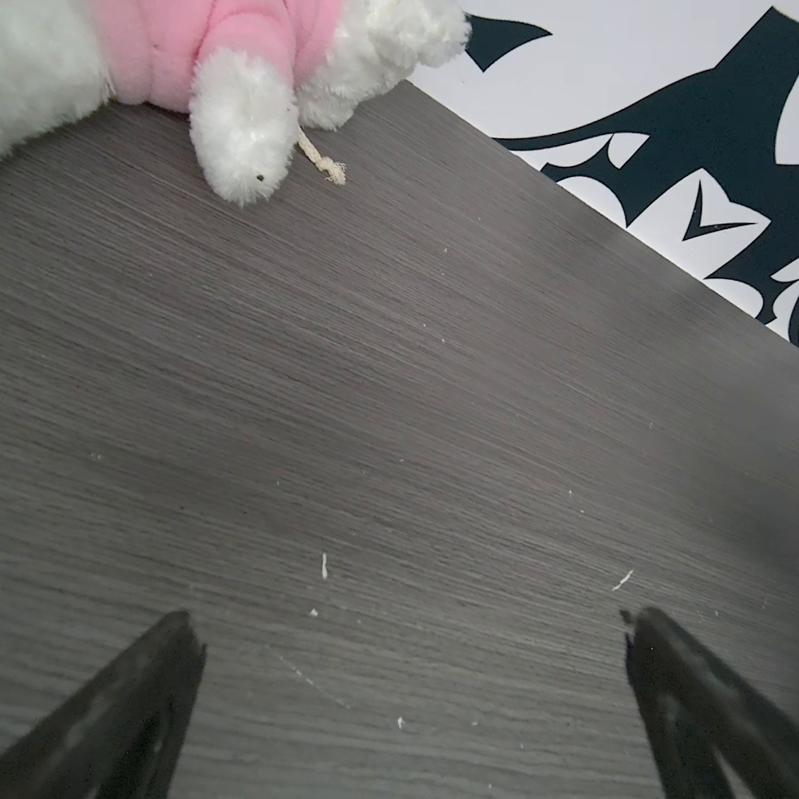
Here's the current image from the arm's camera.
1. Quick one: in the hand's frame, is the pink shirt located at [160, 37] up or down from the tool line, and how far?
12.7 cm up.
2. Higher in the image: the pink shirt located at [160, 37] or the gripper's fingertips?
The pink shirt located at [160, 37].
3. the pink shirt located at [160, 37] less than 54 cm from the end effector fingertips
Yes.
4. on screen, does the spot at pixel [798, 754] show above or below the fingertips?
Below.
